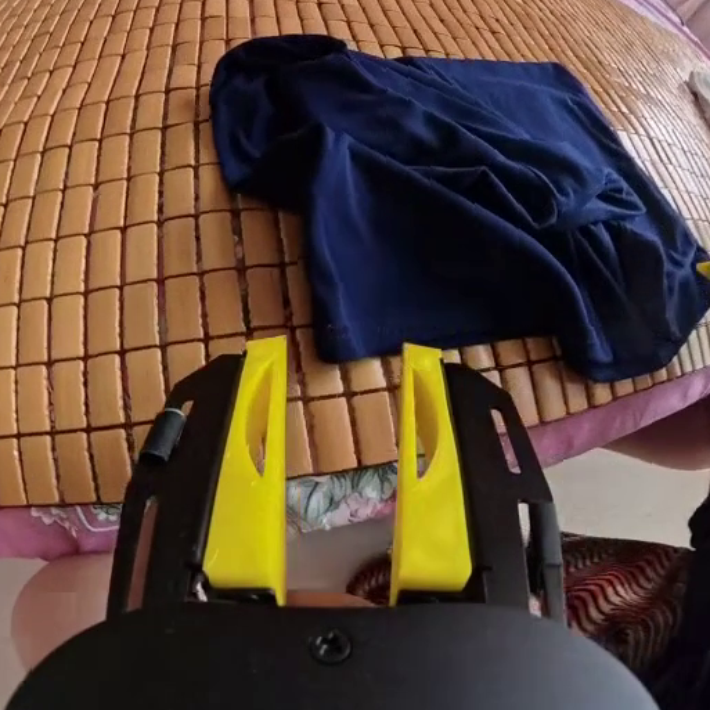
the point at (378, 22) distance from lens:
310 millimeters
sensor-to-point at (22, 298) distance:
181 millimeters
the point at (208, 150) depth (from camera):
226 millimeters
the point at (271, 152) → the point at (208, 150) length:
53 millimeters
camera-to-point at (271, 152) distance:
210 millimeters
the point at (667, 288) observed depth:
263 millimeters
